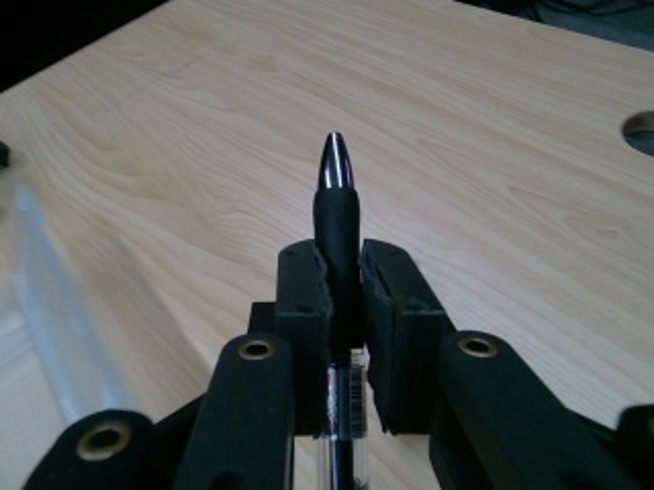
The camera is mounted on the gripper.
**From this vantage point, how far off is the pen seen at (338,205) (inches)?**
Approximately 4.0 inches

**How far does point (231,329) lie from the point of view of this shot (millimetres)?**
Approximately 260 millimetres

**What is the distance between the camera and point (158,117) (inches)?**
Approximately 15.9 inches

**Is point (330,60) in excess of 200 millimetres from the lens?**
Yes

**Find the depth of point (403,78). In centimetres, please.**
Approximately 38.5 centimetres

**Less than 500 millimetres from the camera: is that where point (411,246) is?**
Yes

